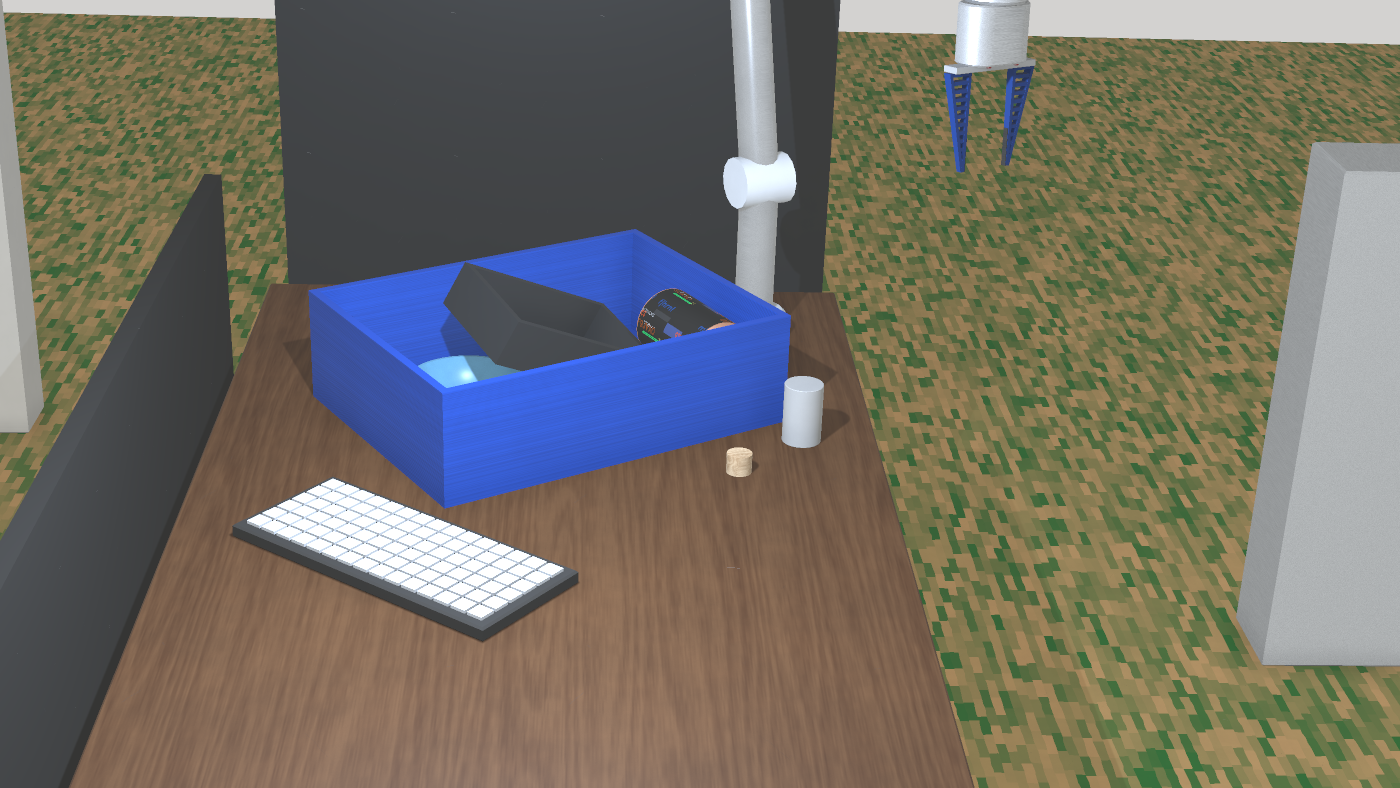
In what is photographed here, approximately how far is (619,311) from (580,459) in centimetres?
36.8

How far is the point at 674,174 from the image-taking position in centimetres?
267.8

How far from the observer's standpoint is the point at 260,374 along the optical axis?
2.245m

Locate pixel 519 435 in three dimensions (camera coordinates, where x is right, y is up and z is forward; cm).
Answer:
(-17.3, -4.0, 199.2)

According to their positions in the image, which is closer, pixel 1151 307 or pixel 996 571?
pixel 996 571

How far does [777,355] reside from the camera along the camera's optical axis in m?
2.142

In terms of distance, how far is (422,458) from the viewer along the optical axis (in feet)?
6.538

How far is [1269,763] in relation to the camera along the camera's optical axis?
115.26 inches

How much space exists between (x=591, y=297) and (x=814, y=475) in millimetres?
413

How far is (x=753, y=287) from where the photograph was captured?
2343 mm

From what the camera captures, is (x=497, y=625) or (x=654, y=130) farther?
(x=654, y=130)

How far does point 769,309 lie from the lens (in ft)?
7.044

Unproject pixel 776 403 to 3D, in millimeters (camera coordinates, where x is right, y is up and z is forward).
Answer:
(80, -10, 2165)

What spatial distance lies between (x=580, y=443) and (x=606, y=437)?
1.18 inches

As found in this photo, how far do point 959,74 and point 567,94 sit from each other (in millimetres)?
864

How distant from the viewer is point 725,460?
6.858 feet

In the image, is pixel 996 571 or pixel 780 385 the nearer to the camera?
pixel 780 385
